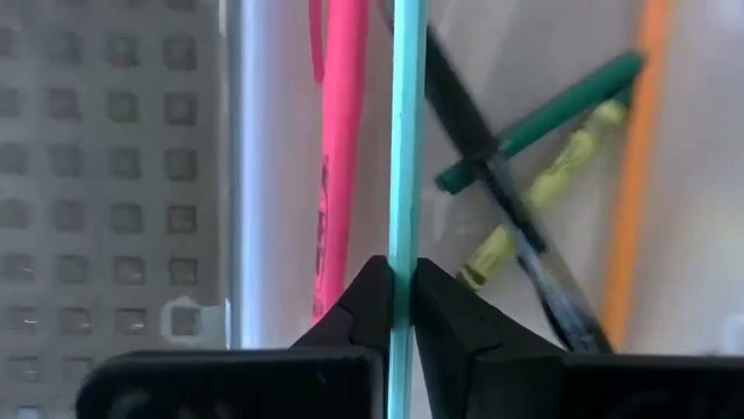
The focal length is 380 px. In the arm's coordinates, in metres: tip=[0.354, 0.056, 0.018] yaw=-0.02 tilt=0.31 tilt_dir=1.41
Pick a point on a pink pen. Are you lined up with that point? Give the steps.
Pink pen: at (342, 75)
Going straight down, the gripper lands at: (403, 269)
Error right in the picture ≈ -0.019 m
Error up in the picture ≈ 0.058 m
Picture right, in the arm's axes = (cos(yaw), sin(yaw)) = (cos(-0.02), sin(-0.02)) = (1.000, -0.020)
Picture up, in the arm's axes = (-sin(yaw), cos(yaw)) = (0.020, 1.000)
Move = error right · picture right + error up · picture up = -0.019 · (1.000, -0.020) + 0.058 · (0.020, 1.000) = (-0.018, 0.058) m
Goal = tip + move = (0.354, 0.056) + (-0.018, 0.058) = (0.336, 0.114) m
Length of the move = √((-0.018)² + 0.058²) = 0.061 m
Lined up (within 0.02 m)? 0.061 ≥ 0.02, so no
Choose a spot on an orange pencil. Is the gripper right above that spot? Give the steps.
Orange pencil: at (655, 19)
Going straight down, the gripper lands at: (403, 269)
Error right in the picture ≈ 0.080 m
Error up in the picture ≈ 0.080 m
Picture right, in the arm's axes = (cos(yaw), sin(yaw)) = (cos(-0.02), sin(-0.02)) = (1.000, -0.020)
Picture up, in the arm's axes = (-sin(yaw), cos(yaw)) = (0.020, 1.000)
Move = error right · picture right + error up · picture up = 0.080 · (1.000, -0.020) + 0.080 · (0.020, 1.000) = (0.082, 0.078) m
Goal = tip + move = (0.354, 0.056) + (0.082, 0.078) = (0.436, 0.134) m
Length of the move = √(0.082² + 0.078²) = 0.113 m
Lined up (within 0.02 m)? 0.113 ≥ 0.02, so no
